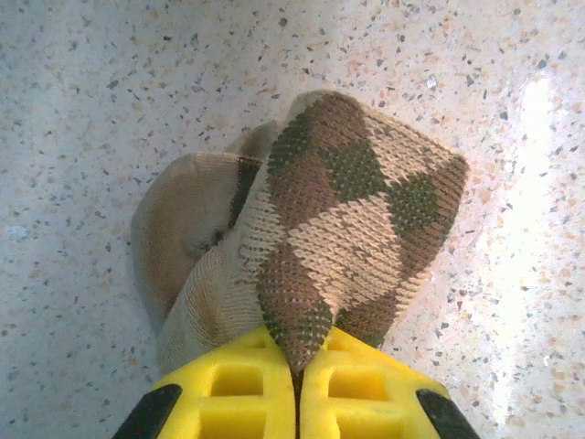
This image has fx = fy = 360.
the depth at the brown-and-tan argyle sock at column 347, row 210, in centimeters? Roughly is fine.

8 centimeters.

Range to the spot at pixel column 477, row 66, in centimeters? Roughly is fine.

About 13 centimeters from the camera.

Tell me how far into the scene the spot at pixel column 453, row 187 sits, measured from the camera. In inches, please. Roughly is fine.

Its depth is about 3 inches.

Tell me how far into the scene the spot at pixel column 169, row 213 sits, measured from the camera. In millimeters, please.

121 millimeters from the camera.

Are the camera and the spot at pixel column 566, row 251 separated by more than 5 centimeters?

Yes

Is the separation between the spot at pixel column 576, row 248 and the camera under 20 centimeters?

Yes

